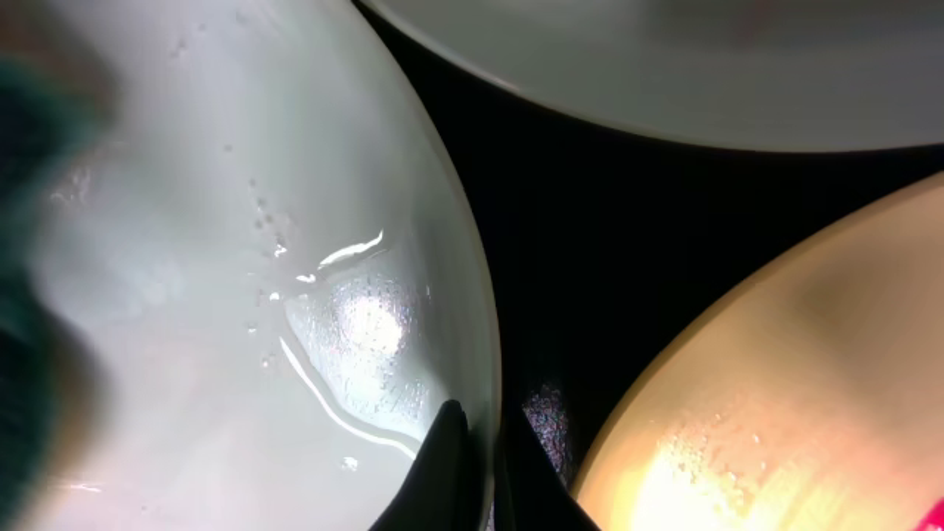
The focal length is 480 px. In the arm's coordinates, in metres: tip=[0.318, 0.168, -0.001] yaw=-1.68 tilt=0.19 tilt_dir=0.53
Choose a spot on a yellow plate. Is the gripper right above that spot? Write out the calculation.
Yellow plate: pixel (767, 398)
Going straight down, the gripper lands at: (466, 439)
Error right in the image ≈ 0.058 m
Error up in the image ≈ 0.009 m
Image right, in the arm's axes = (cos(yaw), sin(yaw)) = (cos(-1.68), sin(-1.68)) = (-0.109, -0.994)
Image up, in the arm's axes = (-sin(yaw), cos(yaw)) = (0.994, -0.109)
Move = error right * image right + error up * image up = 0.058 * (-0.109, -0.994) + 0.009 * (0.994, -0.109) = (0.003, -0.059) m
Goal = tip + move = (0.318, 0.168) + (0.003, -0.059) = (0.321, 0.109) m
Distance to move = sqrt(0.003^2 + (-0.059)^2) = 0.059 m
Lined up (within 0.02 m)? 0.059 >= 0.02, so no
